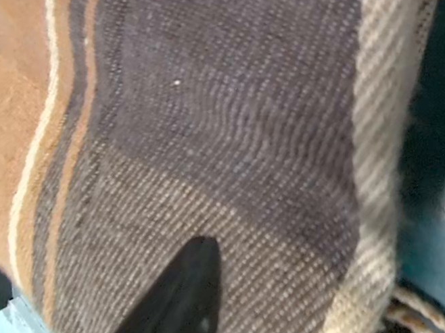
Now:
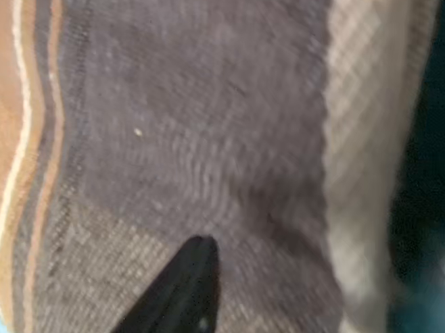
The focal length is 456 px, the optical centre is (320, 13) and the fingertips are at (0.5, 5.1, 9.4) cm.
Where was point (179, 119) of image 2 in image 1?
[218, 68]
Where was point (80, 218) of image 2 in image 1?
[110, 170]
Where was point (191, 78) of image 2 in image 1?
[231, 30]
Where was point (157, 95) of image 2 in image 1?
[197, 48]
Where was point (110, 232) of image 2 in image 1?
[141, 180]
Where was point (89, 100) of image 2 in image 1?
[126, 60]
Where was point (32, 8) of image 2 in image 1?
out of view
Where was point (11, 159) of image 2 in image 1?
[35, 125]
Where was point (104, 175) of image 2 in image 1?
[137, 128]
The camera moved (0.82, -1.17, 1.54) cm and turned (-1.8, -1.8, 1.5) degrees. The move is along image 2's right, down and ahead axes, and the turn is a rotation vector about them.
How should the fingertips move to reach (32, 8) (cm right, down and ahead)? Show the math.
Same point in image 1: out of view, so can't triangulate
Estimated depth ≈ 14.2 cm
Right of the camera = (x - centre x) · depth / focal length = (32 - 320) · 14.2 / 456 = -9.0 cm
Down from the camera = (y - centre y) · depth / focal length = (8 - 13) · 14.2 / 456 = -0.2 cm
Offset = (right, down, depth) - fingertips = (-9.0, -0.2, 14.2) - (0.5, 5.1, 9.4) = (-9.5, -5.3, 4.8) cm
If I closed now, would that point be between the fingertips? no
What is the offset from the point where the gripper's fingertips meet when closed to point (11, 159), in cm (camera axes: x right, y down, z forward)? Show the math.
Same point in image 1: (35, 125)
Lens distortion: small
With the camera's turn undone = (35, 125) rotated by (1.8, 1.8, -1.5) degrees = (59, 115)
Shift in x = 59 - 11 = 48 px
Pixels from centre = 59 - 320 = -261 px
Depth = (focal length · move right - pixels from centre · move ahead) / shift = (456 · 0.82 - (-261) · 1.54) / 48 = (373.92 - (-401.94)) / 48 = 775.86 / 48 = 16.2 cm
Right of the camera ≈ -11.0 cm
Down from the camera ≈ 4.8 cm
Offset = (right, down, depth) - fingertips = (-11.0, 4.8, 16.2) - (0.5, 5.1, 9.4) = (-11.5, -0.3, 6.8) cm
If I closed now, would that point be between the fingertips? no
